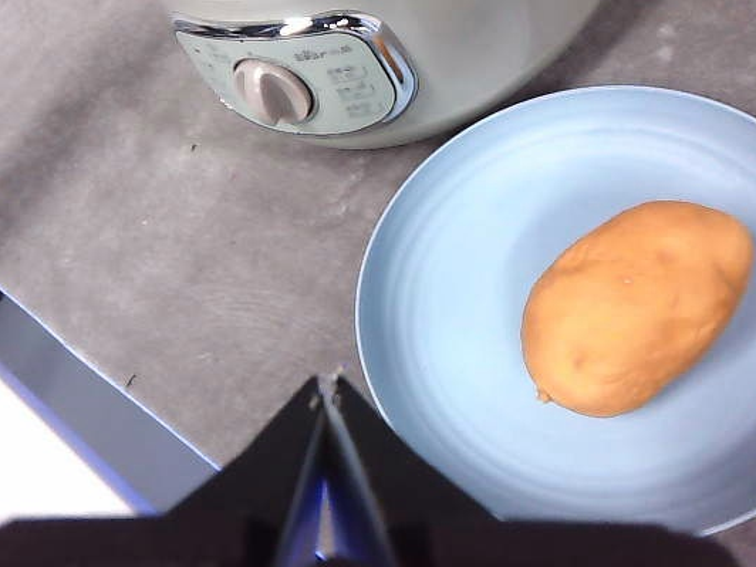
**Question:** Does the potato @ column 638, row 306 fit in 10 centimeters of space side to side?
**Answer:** yes

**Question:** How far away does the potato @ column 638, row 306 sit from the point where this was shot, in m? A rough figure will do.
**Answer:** 0.22 meters

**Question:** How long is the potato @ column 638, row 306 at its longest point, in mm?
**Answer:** 92 millimeters

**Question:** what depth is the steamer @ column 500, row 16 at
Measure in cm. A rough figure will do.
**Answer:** 28 centimeters

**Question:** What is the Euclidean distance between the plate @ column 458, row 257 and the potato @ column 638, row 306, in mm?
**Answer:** 105 millimeters

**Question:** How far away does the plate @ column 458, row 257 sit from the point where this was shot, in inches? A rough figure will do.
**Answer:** 13 inches

